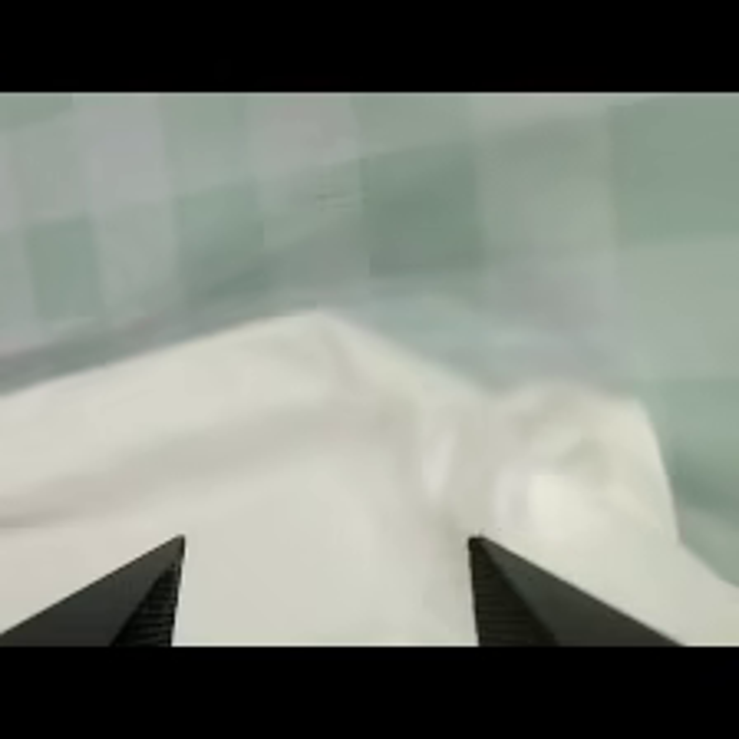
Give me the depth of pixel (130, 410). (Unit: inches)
About 13.0 in.

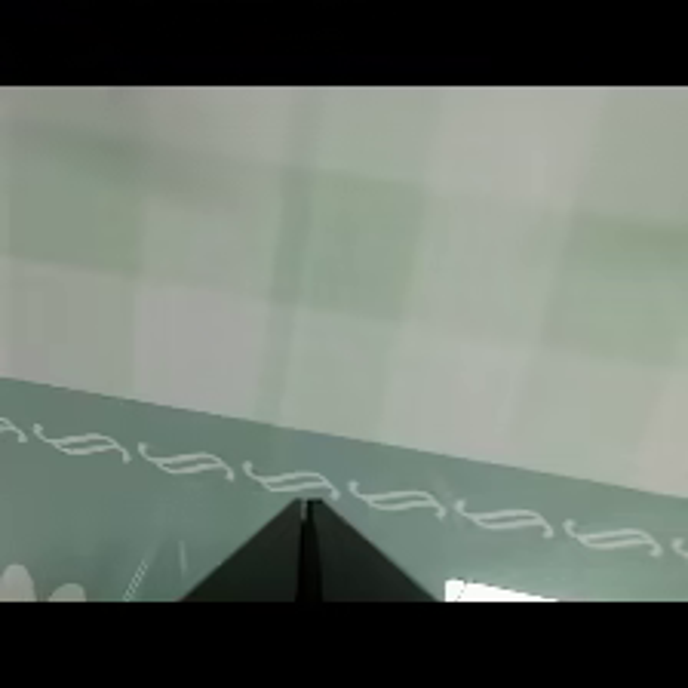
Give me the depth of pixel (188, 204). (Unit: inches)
About 9.1 in.

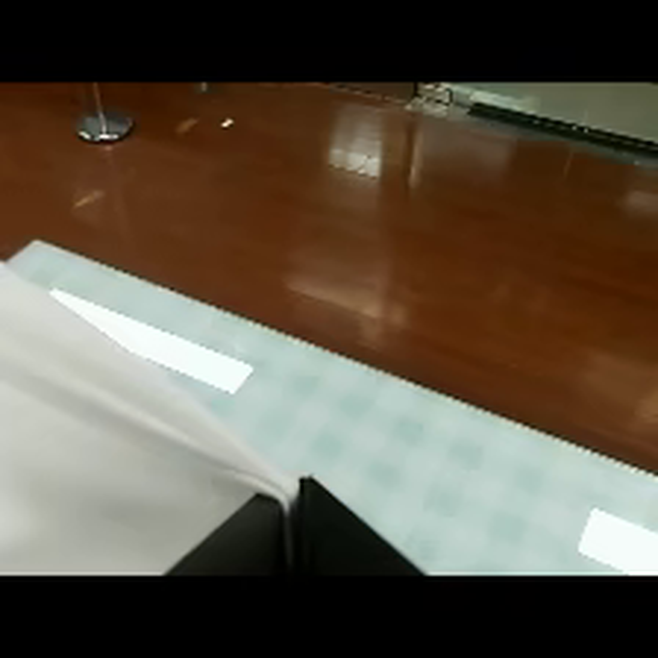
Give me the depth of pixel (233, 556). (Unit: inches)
About 5.5 in.

